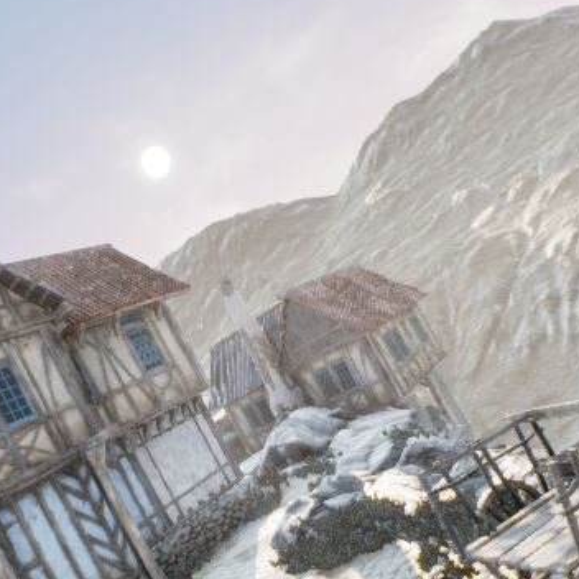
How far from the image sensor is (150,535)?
1253cm

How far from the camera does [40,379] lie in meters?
10.8

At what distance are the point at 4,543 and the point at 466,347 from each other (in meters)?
44.3

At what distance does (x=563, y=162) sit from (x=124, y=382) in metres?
66.5

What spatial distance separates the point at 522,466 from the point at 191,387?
30.3 ft

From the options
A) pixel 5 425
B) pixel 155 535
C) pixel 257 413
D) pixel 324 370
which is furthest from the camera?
pixel 257 413

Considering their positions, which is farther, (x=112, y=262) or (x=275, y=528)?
(x=112, y=262)

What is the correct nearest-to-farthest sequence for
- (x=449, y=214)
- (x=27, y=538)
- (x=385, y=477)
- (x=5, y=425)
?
(x=27, y=538)
(x=5, y=425)
(x=385, y=477)
(x=449, y=214)

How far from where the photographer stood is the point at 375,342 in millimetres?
21449

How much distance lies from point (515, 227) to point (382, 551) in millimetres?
59308

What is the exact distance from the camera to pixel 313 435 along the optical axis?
18.4m

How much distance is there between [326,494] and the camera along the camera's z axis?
11660mm

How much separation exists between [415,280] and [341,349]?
149 feet

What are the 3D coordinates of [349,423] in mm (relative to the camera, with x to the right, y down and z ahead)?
(2241, 5209, 19985)

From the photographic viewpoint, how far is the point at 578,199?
5797cm

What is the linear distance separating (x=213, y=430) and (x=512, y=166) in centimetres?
7479

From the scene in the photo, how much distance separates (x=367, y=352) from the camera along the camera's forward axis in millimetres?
21280

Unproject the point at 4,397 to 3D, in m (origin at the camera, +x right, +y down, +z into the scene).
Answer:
(-5.91, 2.23, 10.04)

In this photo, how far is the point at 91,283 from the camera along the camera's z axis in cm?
1516

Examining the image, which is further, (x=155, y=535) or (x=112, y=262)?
(x=112, y=262)

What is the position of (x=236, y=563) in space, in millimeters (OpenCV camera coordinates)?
(-1219, 6376, 11355)

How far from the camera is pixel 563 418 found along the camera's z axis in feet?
115

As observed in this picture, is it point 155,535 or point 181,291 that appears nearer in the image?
point 155,535
